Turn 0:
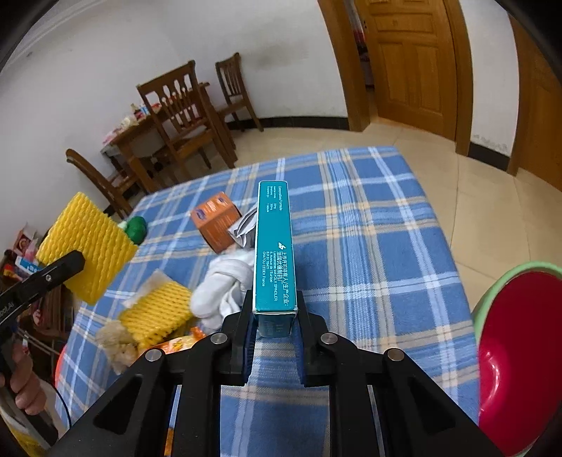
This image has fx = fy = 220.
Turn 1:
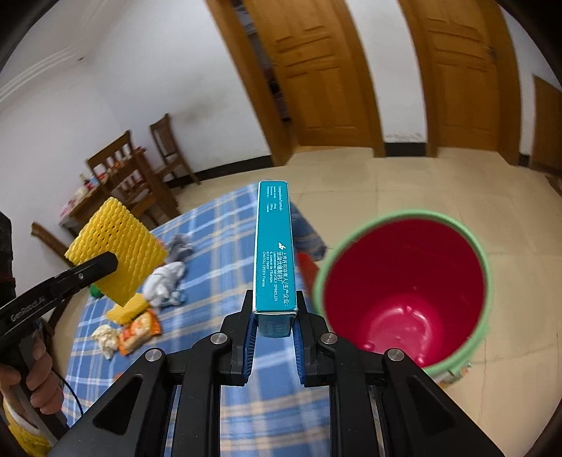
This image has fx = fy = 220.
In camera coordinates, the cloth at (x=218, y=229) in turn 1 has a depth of 15.7 inches.
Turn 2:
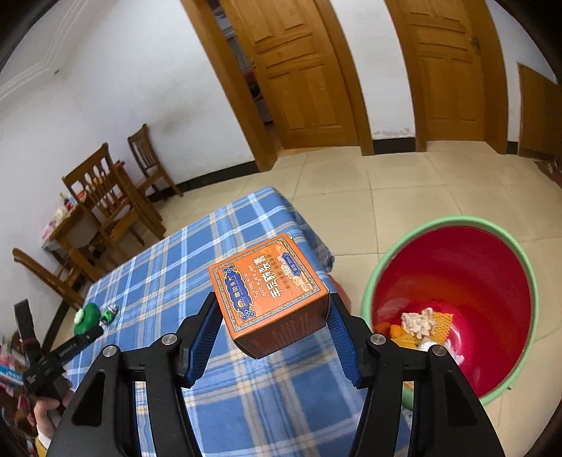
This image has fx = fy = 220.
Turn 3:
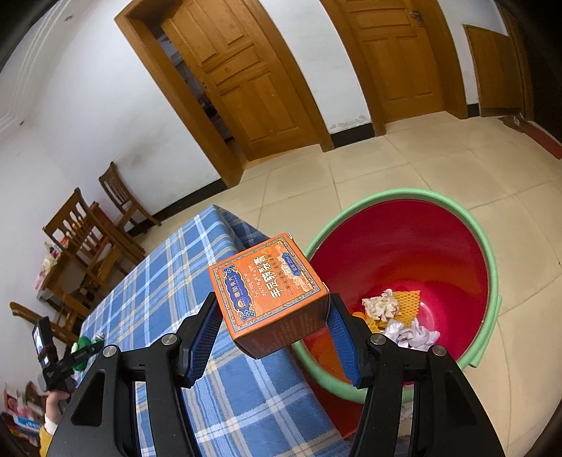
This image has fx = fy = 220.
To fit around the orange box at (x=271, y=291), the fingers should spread 1.9 inches.
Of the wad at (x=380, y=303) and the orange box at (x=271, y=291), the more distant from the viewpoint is the wad.
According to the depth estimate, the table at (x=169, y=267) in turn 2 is 13.6 inches from the camera.
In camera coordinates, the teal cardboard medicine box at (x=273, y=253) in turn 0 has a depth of 4.1 inches.
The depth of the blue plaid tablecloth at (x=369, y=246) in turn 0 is 7.6 inches.
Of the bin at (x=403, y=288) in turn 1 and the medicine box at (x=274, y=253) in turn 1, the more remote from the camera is the bin.
